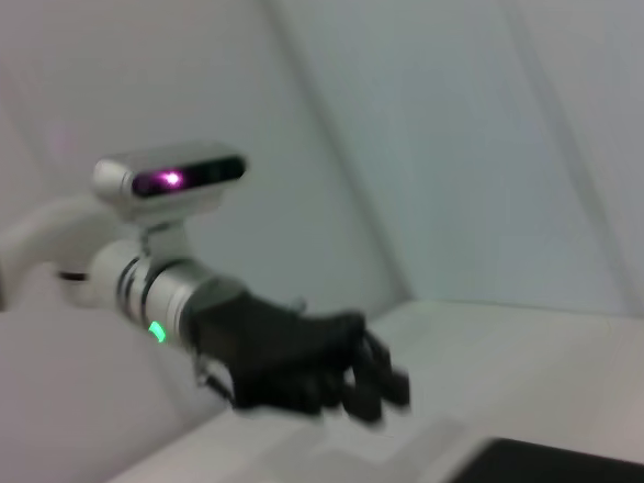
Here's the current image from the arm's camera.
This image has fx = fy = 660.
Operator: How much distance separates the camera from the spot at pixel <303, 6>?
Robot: 92.9cm
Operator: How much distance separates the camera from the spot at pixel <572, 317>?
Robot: 74.7cm
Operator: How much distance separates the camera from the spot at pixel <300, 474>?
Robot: 63.8cm
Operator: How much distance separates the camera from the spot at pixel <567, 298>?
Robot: 75.8cm
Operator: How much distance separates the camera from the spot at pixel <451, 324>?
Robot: 86.1cm
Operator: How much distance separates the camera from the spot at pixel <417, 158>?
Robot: 87.0cm
